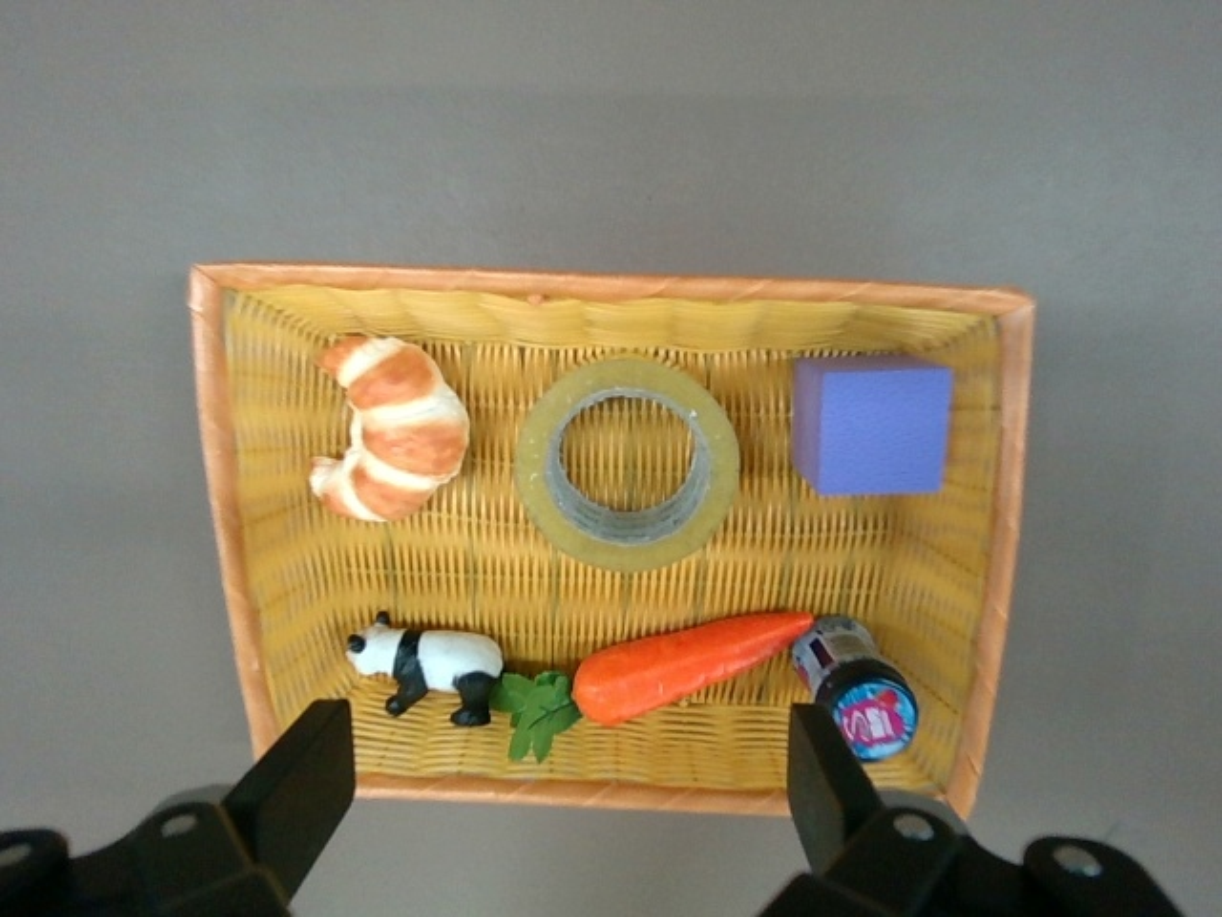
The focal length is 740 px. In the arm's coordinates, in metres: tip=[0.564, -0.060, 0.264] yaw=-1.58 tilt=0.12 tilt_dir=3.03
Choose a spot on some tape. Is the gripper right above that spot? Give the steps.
Tape: at (617, 539)
Going straight down, the gripper lands at: (604, 482)
Error right in the image ≈ 0.008 m
Error up in the image ≈ -0.021 m
Image right, in the arm's axes = (cos(yaw), sin(yaw)) = (cos(-1.58), sin(-1.58)) = (-0.009, -1.000)
Image up, in the arm's axes = (-sin(yaw), cos(yaw)) = (1.000, -0.009)
Move = error right · image right + error up · image up = 0.008 · (-0.009, -1.000) + (-0.021) · (1.000, -0.009) = (-0.021, -0.008) m
Goal = tip + move = (0.564, -0.060) + (-0.021, -0.008) = (0.543, -0.068) m
Length of the move = √((-0.021)² + (-0.008)²) = 0.022 m
Lined up (within 0.02 m)? 0.022 ≥ 0.02, so no
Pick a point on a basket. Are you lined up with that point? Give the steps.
Basket: at (919, 564)
Going straight down, the gripper lands at: (604, 482)
Error right in the image ≈ 0.176 m
Error up in the image ≈ -0.046 m
Image right, in the arm's axes = (cos(yaw), sin(yaw)) = (cos(-1.58), sin(-1.58)) = (-0.009, -1.000)
Image up, in the arm's axes = (-sin(yaw), cos(yaw)) = (1.000, -0.009)
Move = error right · image right + error up · image up = 0.176 · (-0.009, -1.000) + (-0.046) · (1.000, -0.009) = (-0.048, -0.176) m
Goal = tip + move = (0.564, -0.060) + (-0.048, -0.176) = (0.516, -0.236) m
Length of the move = √((-0.048)² + (-0.176)²) = 0.182 m
Lined up (within 0.02 m)? 0.182 ≥ 0.02, so no
